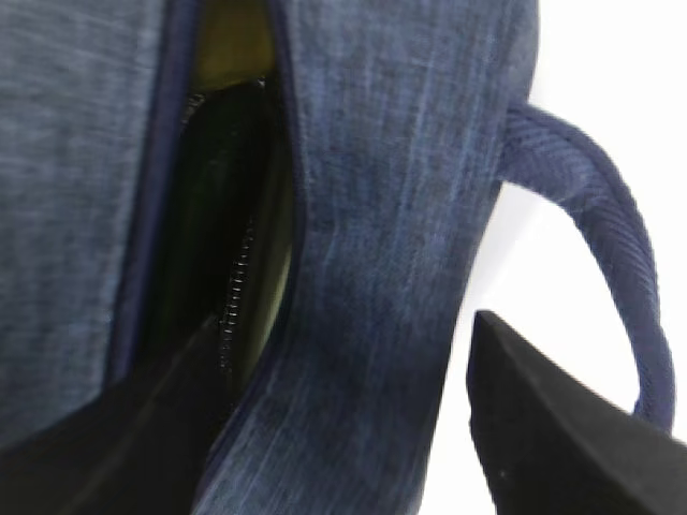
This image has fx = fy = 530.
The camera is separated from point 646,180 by 0.26 m.
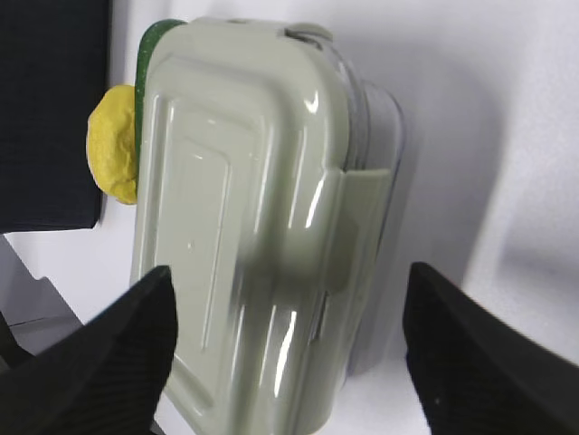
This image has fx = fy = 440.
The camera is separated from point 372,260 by 0.14 m.
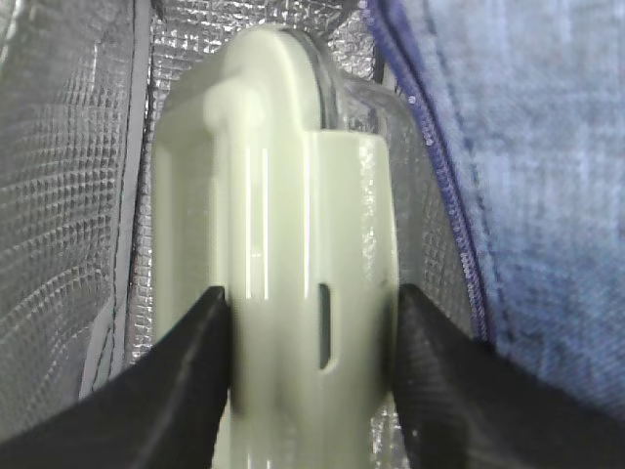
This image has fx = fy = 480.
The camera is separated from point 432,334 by 0.09 m.
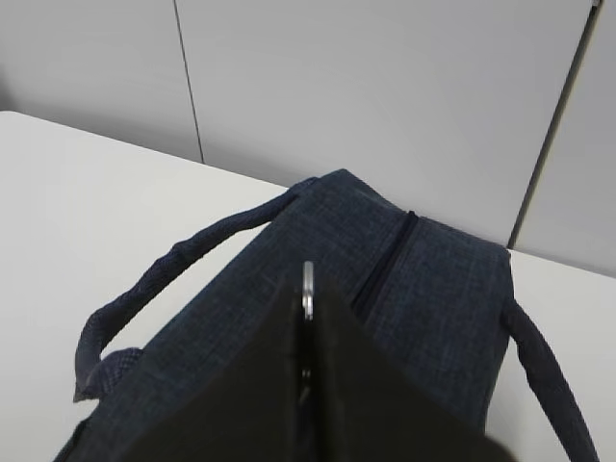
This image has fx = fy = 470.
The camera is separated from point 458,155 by 0.50 m.
